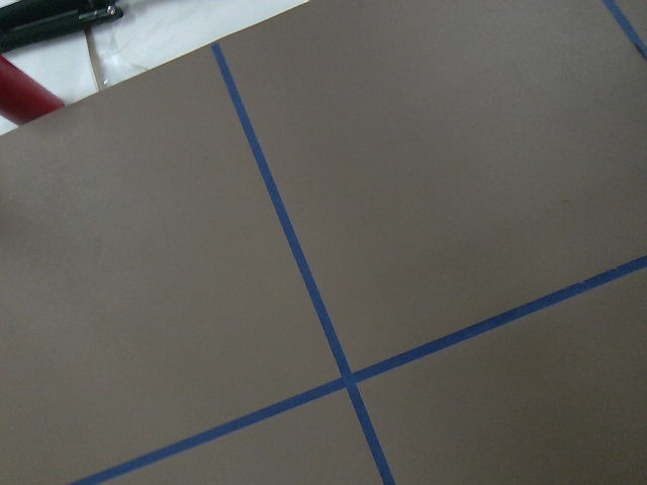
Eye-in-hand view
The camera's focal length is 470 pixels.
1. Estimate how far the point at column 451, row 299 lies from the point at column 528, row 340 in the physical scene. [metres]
0.077 m
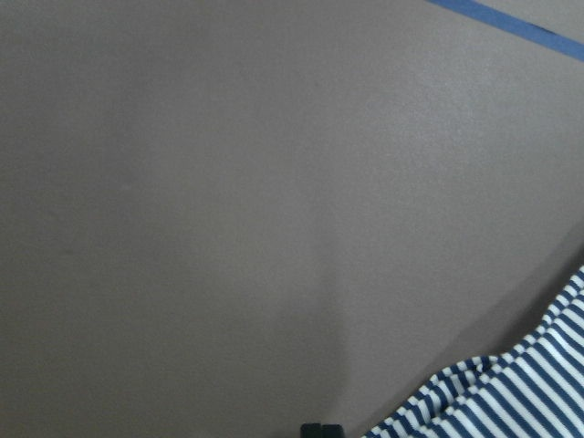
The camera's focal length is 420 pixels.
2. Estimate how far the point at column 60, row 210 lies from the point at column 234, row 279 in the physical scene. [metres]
0.072 m
